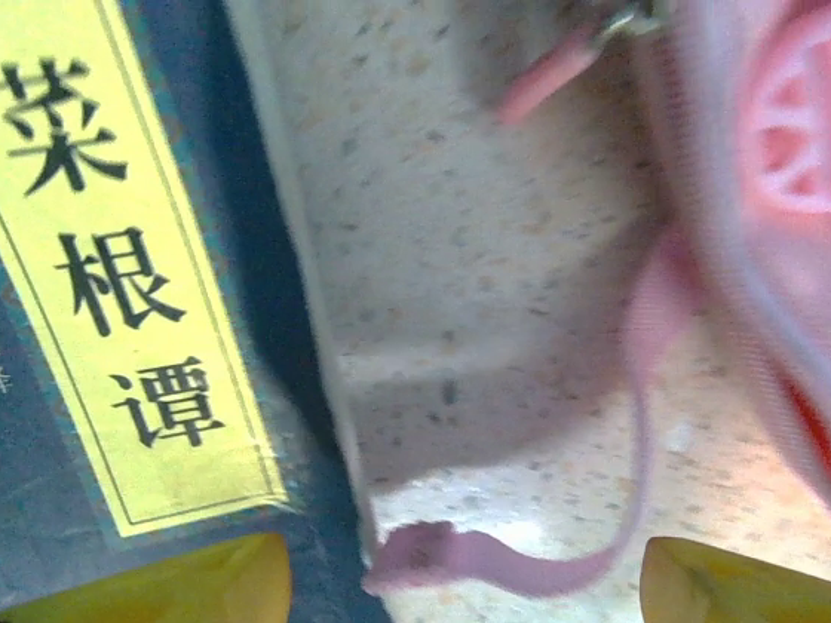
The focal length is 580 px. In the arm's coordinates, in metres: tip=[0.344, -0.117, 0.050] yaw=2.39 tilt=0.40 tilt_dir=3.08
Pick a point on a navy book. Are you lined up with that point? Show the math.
Navy book: pixel (24, 444)
Going straight down, the gripper lands at: (439, 523)
Offset right in the picture ≈ -0.067 m
Offset up in the picture ≈ 0.019 m
Picture right, in the arm's axes = (cos(yaw), sin(yaw)) = (cos(2.39), sin(2.39)) = (-0.731, 0.683)
Picture up, in the arm's axes = (-sin(yaw), cos(yaw)) = (-0.683, -0.731)
Move = offset right · picture right + offset up · picture up = -0.067 · (-0.731, 0.683) + 0.019 · (-0.683, -0.731) = (0.036, -0.060) m
New position = tip + move = (0.344, -0.117) + (0.036, -0.060) = (0.380, -0.177) m
Distance to move = √(0.036² + (-0.060)²) = 0.070 m
Lined up (within 0.02 m)? 0.070 ≥ 0.02, so no
